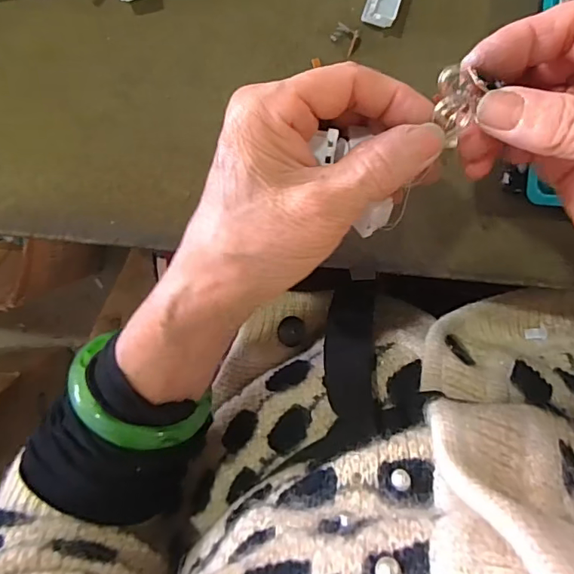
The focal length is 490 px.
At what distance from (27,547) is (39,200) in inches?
6.97

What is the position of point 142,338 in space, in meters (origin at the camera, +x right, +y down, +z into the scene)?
(-0.064, 0.021, 0.219)

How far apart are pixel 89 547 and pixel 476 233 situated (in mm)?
255

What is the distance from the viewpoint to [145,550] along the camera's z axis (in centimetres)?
27.8

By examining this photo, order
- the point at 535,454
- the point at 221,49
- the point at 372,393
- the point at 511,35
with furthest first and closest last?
the point at 372,393 → the point at 221,49 → the point at 535,454 → the point at 511,35

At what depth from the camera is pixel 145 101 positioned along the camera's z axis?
0.873ft

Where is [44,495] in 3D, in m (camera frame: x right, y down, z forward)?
(-0.123, 0.102, 0.260)

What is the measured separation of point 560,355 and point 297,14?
289 mm

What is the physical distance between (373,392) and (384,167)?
0.161m

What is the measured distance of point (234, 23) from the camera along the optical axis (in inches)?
10.20

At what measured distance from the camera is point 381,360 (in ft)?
1.017

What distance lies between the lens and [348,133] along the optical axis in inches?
8.13

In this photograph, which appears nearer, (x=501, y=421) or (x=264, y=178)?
(x=264, y=178)

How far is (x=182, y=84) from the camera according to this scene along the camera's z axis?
26.5cm

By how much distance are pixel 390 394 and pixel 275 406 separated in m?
0.071

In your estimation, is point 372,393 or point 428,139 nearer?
point 428,139

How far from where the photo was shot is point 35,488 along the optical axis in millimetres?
262

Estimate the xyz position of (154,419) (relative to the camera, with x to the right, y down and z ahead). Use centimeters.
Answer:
(-6.4, 6.1, 24.4)

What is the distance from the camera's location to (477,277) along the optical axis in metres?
0.283

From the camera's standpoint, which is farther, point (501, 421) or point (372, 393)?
point (372, 393)

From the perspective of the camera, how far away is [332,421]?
0.997ft

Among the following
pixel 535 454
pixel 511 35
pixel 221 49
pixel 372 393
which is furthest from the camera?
pixel 372 393

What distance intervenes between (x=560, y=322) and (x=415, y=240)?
148mm
